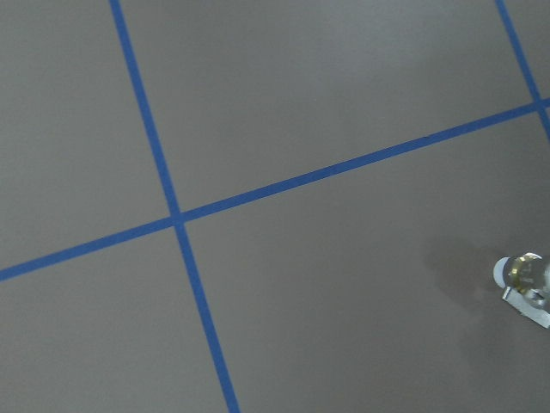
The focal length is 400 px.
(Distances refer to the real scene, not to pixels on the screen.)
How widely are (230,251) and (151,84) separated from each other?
0.187 meters

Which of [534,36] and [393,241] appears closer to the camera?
[393,241]

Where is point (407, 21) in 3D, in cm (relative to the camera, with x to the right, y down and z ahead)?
(14.5, -20.4, 43.4)

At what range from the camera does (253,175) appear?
40.3 cm

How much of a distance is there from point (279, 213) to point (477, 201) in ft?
0.682

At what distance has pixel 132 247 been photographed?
38.6 centimetres

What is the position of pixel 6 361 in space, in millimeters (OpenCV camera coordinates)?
(-248, 142, 366)

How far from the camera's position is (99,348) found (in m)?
0.373

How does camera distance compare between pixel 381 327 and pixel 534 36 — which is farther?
pixel 534 36

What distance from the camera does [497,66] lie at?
0.436 metres

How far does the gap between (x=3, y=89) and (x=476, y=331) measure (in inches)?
20.91

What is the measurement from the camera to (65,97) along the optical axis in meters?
0.397

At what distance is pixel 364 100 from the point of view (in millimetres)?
421

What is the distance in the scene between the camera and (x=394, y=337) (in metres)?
0.395

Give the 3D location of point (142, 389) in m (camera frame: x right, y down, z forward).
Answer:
(-0.124, 0.169, 0.372)

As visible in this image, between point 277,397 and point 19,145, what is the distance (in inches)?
13.73

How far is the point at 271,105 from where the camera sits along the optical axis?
1.353ft

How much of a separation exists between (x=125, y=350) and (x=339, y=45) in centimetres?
37.6

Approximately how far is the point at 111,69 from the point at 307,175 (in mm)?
226

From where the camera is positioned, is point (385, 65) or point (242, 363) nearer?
point (242, 363)

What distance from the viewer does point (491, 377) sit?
0.398 m
